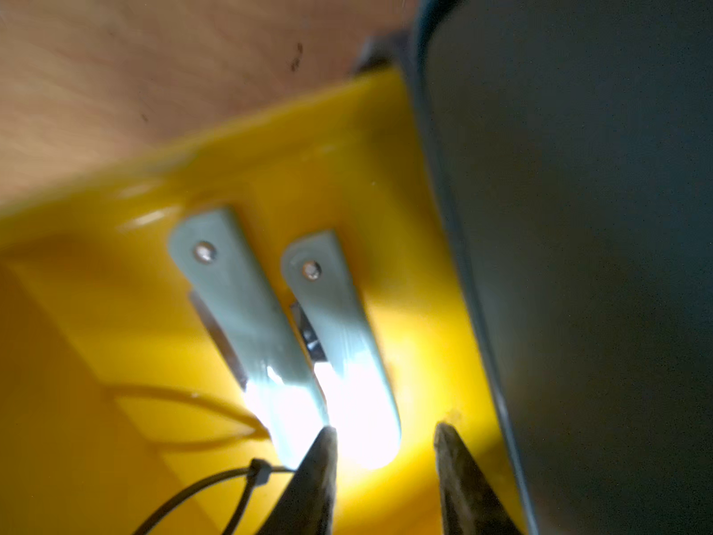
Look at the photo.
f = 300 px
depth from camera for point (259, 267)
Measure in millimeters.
around 111 millimeters
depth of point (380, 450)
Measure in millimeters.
around 136 millimeters
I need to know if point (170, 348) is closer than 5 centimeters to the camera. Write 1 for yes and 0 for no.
0
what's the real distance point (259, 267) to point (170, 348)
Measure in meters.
around 0.044 meters
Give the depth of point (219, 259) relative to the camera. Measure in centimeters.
around 10.6 centimeters
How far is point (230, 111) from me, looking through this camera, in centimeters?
around 16.4 centimeters
